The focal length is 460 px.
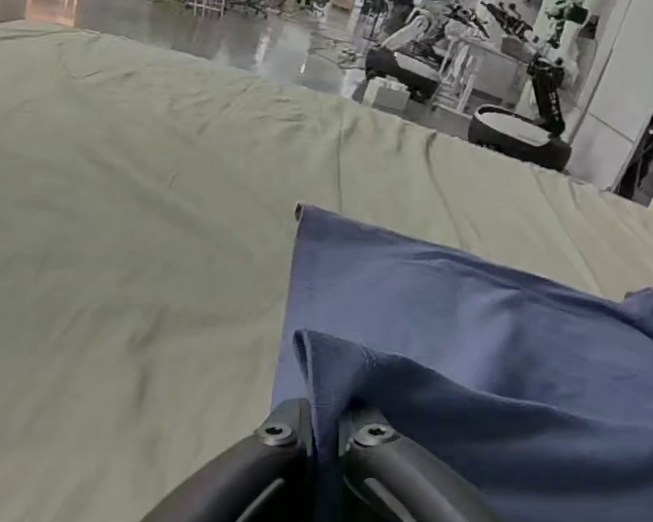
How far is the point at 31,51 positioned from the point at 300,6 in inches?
257.24

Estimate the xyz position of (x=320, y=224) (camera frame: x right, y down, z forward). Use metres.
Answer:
(-0.006, -0.038, 0.487)

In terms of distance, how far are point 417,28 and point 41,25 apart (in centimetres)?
359.2

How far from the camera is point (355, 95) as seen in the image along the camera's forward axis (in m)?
3.568

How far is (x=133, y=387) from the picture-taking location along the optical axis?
0.892 ft

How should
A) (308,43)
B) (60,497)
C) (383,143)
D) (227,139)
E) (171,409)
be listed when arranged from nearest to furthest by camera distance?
(60,497)
(171,409)
(227,139)
(383,143)
(308,43)

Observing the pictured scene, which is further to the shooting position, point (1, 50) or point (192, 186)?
point (1, 50)

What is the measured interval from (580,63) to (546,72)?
1.198 meters

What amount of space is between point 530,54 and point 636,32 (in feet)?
2.953

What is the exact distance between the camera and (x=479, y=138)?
296.8 centimetres

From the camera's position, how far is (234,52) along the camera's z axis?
147.76 inches

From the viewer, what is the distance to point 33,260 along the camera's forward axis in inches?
12.74

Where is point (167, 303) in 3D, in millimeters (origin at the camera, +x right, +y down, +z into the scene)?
(-121, 34, 342)

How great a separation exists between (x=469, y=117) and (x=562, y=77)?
140.8cm

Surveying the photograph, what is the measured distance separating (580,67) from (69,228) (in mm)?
4289

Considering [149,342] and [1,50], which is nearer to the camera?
[149,342]

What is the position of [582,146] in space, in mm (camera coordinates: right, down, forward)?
(2044, -865, 3254)

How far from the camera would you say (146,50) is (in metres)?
0.970

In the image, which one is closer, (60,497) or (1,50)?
(60,497)

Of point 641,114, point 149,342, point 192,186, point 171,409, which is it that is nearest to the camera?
point 171,409

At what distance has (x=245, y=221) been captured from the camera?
0.477 meters

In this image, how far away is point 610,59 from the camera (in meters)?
3.010

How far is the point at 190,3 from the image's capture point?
5013 millimetres
